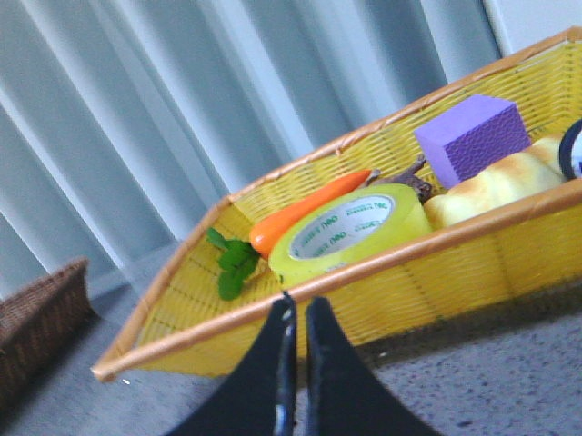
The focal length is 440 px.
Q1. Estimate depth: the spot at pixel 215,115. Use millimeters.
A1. 687

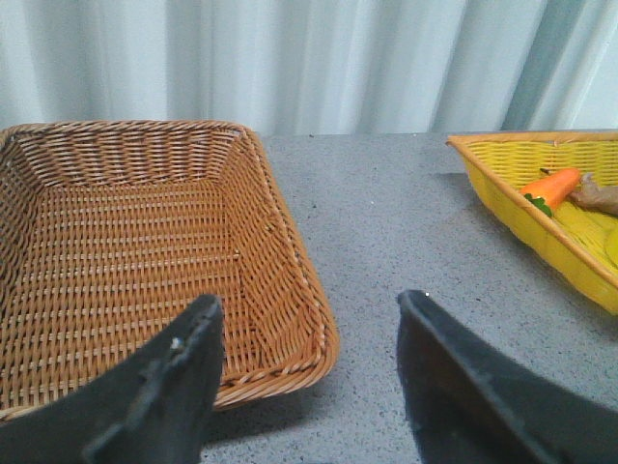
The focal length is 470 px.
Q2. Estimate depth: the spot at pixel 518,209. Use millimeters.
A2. 463

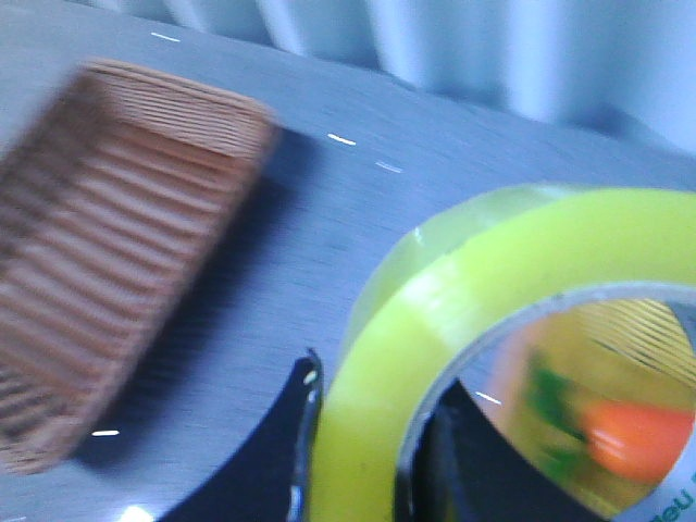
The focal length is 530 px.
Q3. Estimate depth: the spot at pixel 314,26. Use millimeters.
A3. 575

